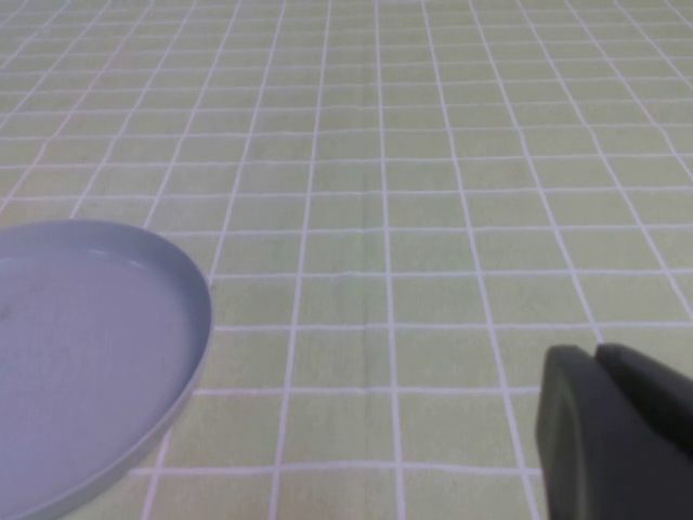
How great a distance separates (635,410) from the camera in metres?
0.09

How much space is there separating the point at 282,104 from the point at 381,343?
0.859 ft

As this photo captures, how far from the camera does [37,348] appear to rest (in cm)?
31.7

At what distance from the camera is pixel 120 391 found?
0.30 m

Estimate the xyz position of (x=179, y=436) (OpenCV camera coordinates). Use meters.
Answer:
(-0.070, 0.068, 0.279)

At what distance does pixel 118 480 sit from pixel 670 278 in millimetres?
283

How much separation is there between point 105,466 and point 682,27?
60.4 centimetres

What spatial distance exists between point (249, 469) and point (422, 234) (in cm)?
17.4

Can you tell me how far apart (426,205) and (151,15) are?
1.361 ft

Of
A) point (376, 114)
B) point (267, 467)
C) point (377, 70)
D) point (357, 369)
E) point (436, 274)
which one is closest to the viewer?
point (267, 467)

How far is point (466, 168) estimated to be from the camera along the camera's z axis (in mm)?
431

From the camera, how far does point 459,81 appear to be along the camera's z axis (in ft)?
1.73

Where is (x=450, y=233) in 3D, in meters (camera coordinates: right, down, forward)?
(0.062, -0.024, 0.380)

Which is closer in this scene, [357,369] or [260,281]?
[357,369]

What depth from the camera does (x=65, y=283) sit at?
0.35m

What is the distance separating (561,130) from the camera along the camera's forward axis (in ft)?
1.53

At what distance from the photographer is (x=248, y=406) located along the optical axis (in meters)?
0.29

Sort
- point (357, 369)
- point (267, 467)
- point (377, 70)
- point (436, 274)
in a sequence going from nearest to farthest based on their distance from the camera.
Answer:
point (267, 467) < point (357, 369) < point (436, 274) < point (377, 70)

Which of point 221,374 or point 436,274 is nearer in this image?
point 221,374

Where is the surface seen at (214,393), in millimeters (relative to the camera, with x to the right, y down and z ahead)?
(-58, 54, 296)

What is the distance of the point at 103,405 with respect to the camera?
290mm

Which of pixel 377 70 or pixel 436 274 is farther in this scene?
pixel 377 70

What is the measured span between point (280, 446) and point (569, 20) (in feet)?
1.71
